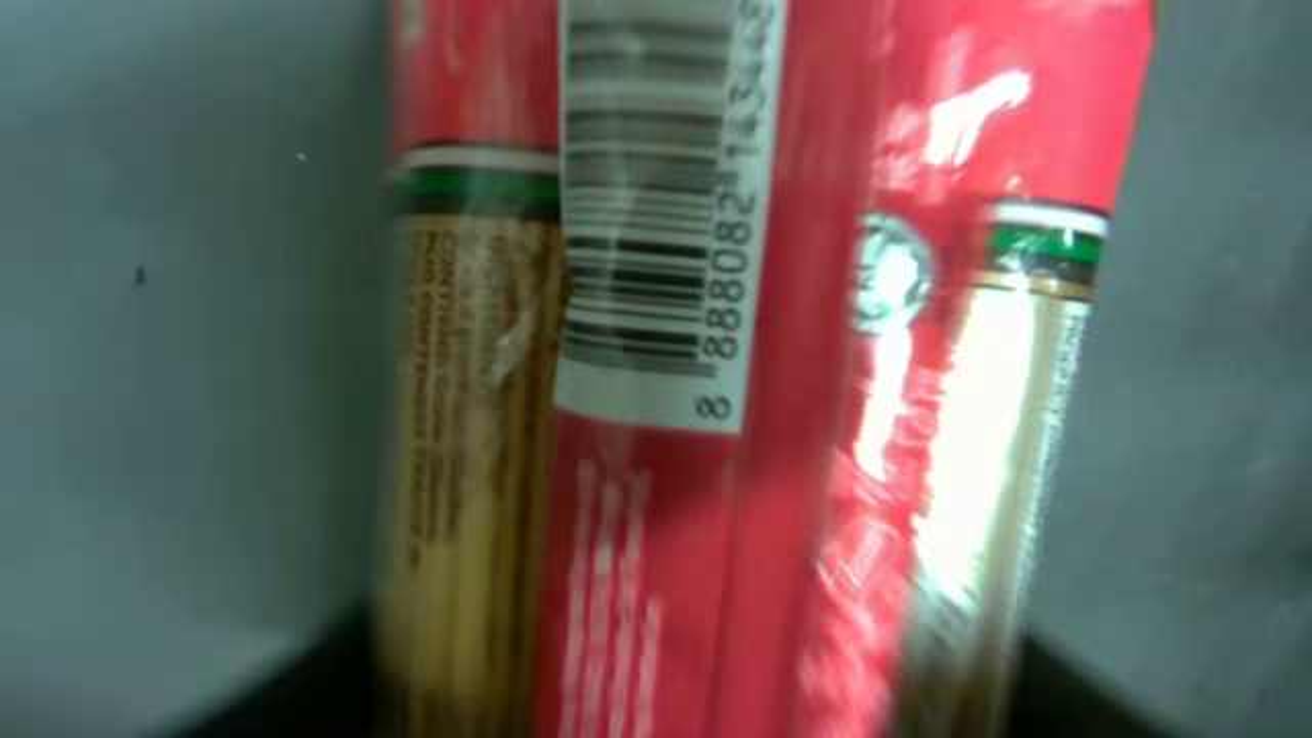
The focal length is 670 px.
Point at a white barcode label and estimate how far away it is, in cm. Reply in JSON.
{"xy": [648, 361], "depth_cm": 5.7}
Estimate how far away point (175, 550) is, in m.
0.097
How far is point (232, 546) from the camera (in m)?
0.098
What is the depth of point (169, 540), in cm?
9.7
